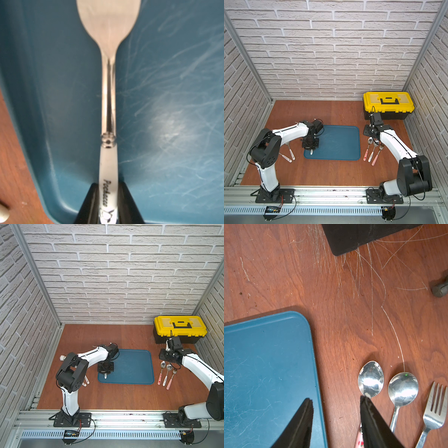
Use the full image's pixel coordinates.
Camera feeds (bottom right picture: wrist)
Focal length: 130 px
Checking the round spoon at x=402, y=389 against the oval spoon at x=371, y=379, the one nearer my gripper is the oval spoon.
